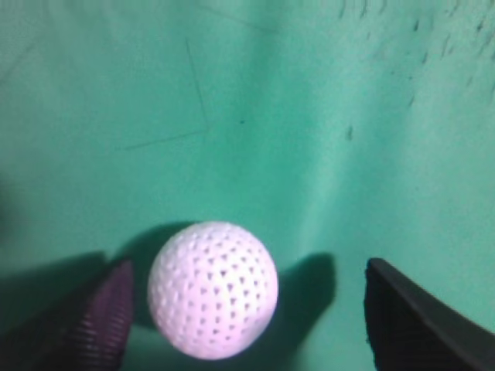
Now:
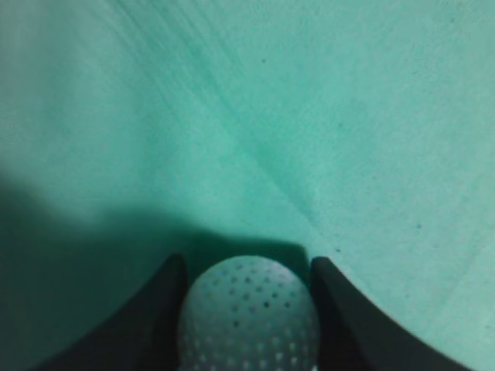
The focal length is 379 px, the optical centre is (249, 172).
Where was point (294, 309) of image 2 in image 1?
moved
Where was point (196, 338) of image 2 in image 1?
moved
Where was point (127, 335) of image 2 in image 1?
on the gripper
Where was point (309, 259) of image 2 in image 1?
on the gripper
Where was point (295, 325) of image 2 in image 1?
moved
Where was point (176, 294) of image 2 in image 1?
on the gripper
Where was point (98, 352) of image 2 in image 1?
on the gripper
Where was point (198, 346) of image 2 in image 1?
moved
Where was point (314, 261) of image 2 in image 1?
on the gripper
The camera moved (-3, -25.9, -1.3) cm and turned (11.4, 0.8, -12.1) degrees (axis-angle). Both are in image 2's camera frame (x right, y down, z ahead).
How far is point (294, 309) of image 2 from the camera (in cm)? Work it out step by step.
In image 1: it moved, so can't triangulate
Depth by eye ≈ 10.4 cm
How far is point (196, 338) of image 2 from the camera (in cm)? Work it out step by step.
In image 1: it moved, so can't triangulate
Depth by eye ≈ 10.1 cm
